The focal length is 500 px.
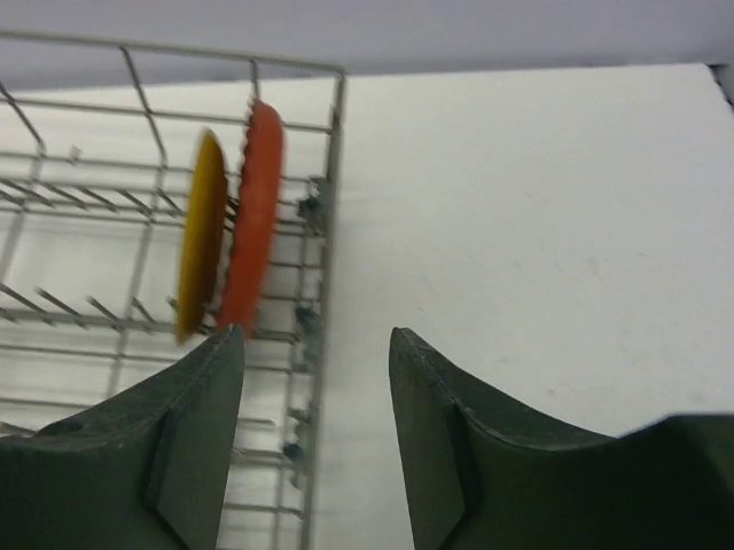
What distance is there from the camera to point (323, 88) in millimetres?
537

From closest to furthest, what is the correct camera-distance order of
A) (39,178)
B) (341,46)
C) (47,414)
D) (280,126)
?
(280,126)
(47,414)
(39,178)
(341,46)

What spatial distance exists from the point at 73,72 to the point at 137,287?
25.5 cm

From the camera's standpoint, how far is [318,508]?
1.234 ft

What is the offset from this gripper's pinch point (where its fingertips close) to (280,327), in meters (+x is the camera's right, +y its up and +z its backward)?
(-0.060, -0.027, -0.279)

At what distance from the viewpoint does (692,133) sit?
0.581 meters

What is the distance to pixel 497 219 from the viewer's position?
50.1 centimetres

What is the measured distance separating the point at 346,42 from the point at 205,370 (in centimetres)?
48.6

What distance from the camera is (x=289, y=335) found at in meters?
0.421

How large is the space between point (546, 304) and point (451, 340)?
99mm

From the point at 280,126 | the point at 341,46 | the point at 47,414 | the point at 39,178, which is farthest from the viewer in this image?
the point at 341,46

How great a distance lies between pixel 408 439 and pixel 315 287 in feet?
1.109

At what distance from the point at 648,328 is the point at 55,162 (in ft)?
1.864

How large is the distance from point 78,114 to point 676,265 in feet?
2.002

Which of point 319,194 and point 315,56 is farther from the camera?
point 315,56

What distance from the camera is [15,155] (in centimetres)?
42.2

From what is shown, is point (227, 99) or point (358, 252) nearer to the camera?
point (358, 252)

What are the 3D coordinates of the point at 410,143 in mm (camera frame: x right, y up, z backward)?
(44, 137, -523)

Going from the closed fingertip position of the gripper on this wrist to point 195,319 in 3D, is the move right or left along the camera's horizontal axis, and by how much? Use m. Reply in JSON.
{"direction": "left", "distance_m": 0.088}

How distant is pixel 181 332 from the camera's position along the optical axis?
293mm

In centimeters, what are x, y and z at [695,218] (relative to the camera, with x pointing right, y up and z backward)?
(33.5, 5.8, -53.4)

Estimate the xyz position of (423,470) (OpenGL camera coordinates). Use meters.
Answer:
(0.011, -0.039, -0.099)

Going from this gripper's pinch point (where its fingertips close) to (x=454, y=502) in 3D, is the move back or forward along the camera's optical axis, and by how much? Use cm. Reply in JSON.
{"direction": "back", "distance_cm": 7.2}

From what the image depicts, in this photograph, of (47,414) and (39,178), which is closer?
(47,414)

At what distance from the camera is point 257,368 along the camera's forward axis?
0.407m

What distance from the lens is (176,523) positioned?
0.076 metres

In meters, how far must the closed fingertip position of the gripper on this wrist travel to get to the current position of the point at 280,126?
0.165
